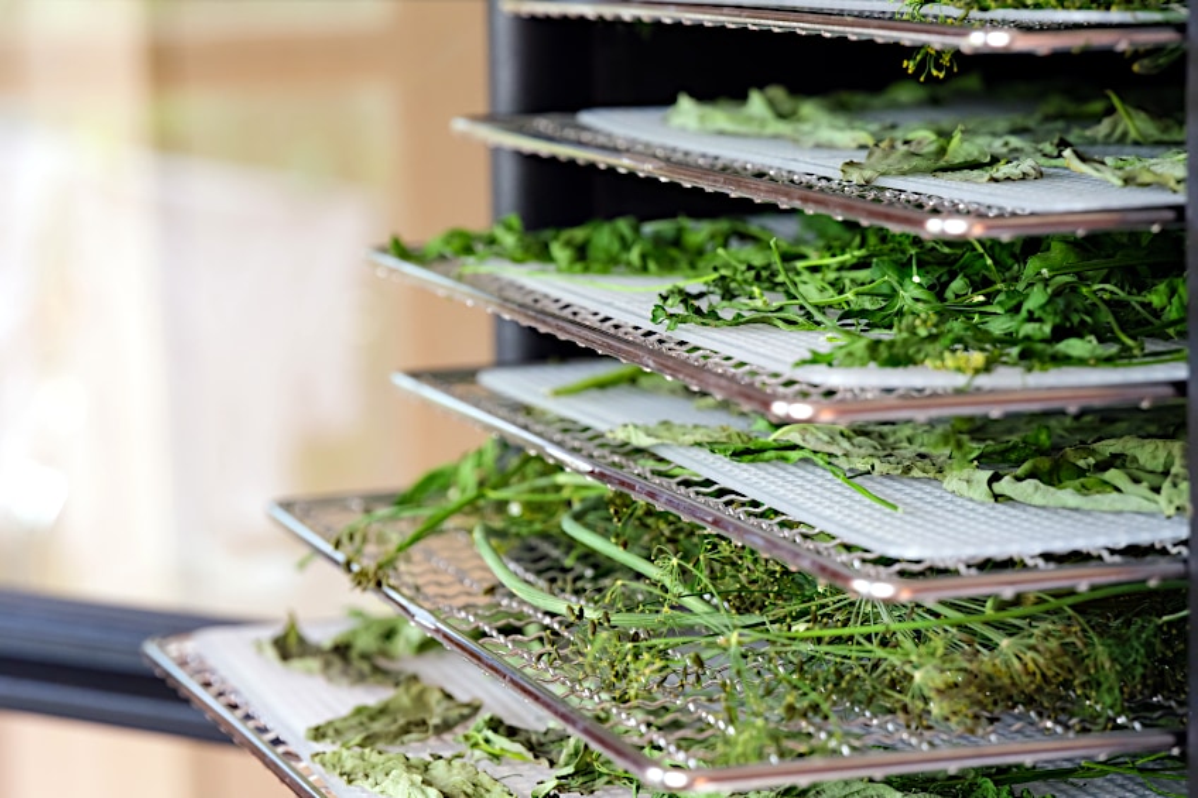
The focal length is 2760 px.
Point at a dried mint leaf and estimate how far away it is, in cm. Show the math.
Position in the image: (397, 718)
Edges: (308, 736), (476, 701)
Size in pixels = √((476 − 308)² + (736 − 701)²) = 172 px
Physical size ≈ 4.7 cm
Depth = focal length × physical size / size in pixels = 2760 × 4.7 / 172 = 75.4 cm
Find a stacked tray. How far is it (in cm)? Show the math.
Position in the image: (677, 702)
Edges: (274, 511), (1178, 745)
Size in pixels = √((1178 − 274)² + (745 − 511)²) = 934 px
Physical size ≈ 21.6 cm
Depth = focal length × physical size / size in pixels = 2760 × 21.6 / 934 = 63.8 cm
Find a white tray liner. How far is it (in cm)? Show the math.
Position in the image: (835, 502)
Edges: (479, 377), (1185, 536)
Size in pixels = √((1185 − 479)² + (536 − 377)²) = 724 px
Physical size ≈ 16.6 cm
Depth = focal length × physical size / size in pixels = 2760 × 16.6 / 724 = 63.3 cm
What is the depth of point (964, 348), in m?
0.613
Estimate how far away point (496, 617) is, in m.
0.719
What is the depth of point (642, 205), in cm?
86.5
